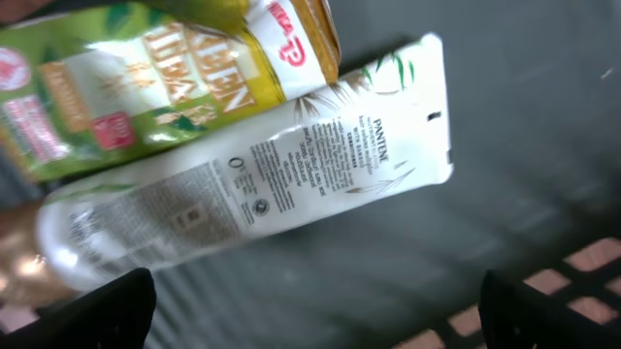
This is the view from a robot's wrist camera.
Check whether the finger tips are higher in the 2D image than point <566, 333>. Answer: yes
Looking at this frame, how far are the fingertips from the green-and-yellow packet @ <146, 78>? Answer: 0.094 m
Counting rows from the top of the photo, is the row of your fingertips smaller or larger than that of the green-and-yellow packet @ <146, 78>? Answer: larger
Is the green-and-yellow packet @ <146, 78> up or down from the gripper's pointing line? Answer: up
